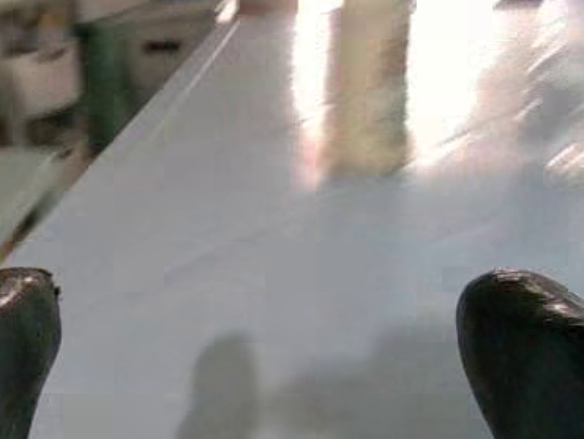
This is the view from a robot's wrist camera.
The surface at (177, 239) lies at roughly 31 cm from the camera.
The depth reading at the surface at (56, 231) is 32 cm.
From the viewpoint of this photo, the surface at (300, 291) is 27 cm away.
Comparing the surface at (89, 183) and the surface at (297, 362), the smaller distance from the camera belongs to the surface at (297, 362).
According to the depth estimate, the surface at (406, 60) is 33 cm from the camera.
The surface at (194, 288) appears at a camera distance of 27 cm.
